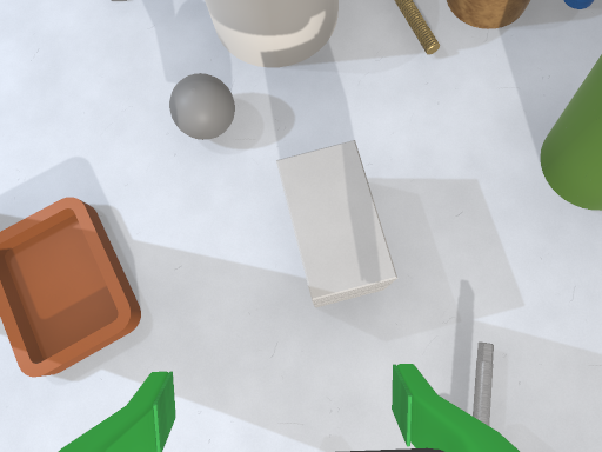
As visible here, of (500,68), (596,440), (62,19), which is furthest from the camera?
(62,19)

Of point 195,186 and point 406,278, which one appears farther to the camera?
point 195,186

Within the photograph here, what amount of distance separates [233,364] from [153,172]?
0.434ft

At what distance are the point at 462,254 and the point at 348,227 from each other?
0.090 meters

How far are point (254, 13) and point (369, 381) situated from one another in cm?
21.9

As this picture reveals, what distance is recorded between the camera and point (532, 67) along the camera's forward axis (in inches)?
11.49

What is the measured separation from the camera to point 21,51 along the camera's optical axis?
31.8cm

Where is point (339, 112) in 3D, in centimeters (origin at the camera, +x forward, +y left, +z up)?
(29.2, -2.5, 7.5)

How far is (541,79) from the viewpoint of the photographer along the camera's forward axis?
0.949ft

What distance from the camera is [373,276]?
20.9 centimetres

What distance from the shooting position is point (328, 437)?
0.245 meters

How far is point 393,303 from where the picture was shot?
0.260m

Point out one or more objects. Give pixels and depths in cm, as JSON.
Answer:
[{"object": "bolt", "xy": [419, 26], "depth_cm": 29.0}, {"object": "ball", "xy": [201, 106], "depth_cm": 25.7}, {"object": "box", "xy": [335, 224], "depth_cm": 21.6}, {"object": "tray", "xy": [62, 288], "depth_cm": 27.1}]

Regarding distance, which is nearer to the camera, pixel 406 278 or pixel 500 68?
pixel 406 278

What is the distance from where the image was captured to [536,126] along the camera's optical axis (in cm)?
28.2

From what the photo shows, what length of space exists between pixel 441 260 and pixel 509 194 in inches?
2.35

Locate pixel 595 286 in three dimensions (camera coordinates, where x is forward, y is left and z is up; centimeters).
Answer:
(25.6, -17.0, -3.5)

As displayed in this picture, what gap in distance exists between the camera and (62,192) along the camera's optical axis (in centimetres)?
29.0
